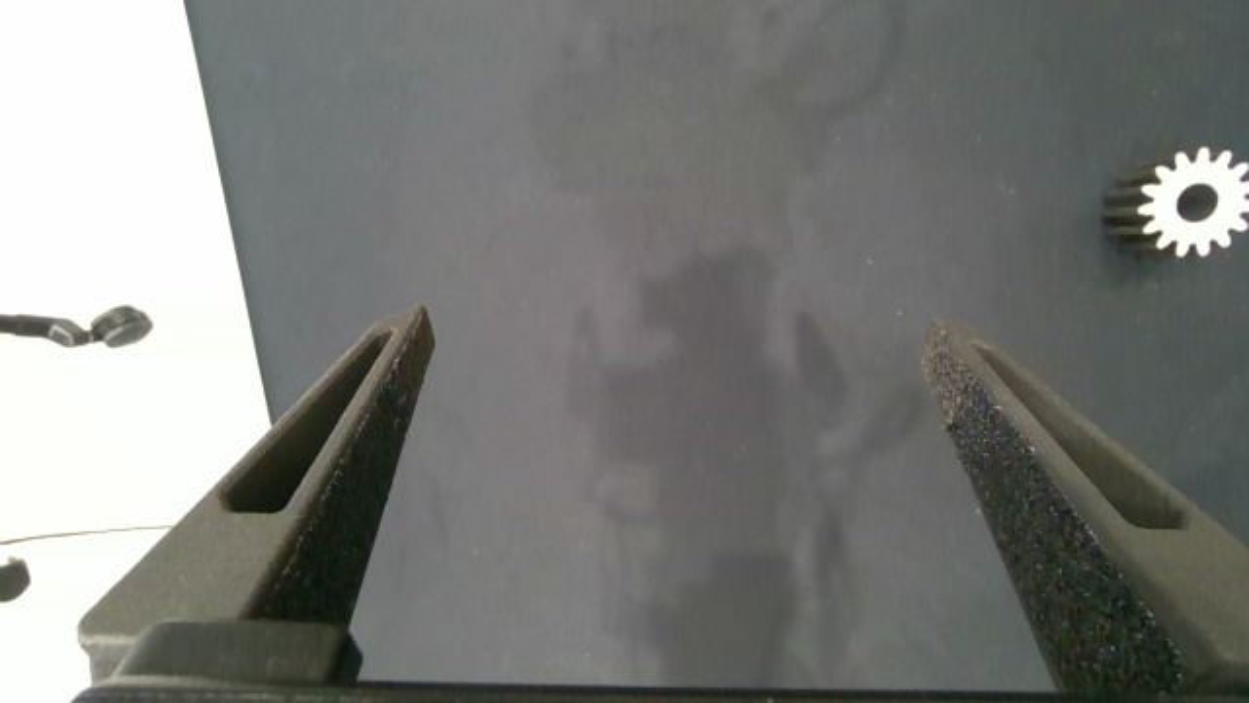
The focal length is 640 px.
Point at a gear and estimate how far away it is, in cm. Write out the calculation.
Location: (1152, 217)
Endpoints: (1175, 155), (1175, 252)
Apparent size = 252 - 155 = 97 px
Actual size ≈ 3.9 cm
Depth = focal length · actual size / apparent size = 640 · 3.9 / 97 = 25.7 cm
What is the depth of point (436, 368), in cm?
33.4
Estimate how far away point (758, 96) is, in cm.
29.4
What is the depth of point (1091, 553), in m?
0.077
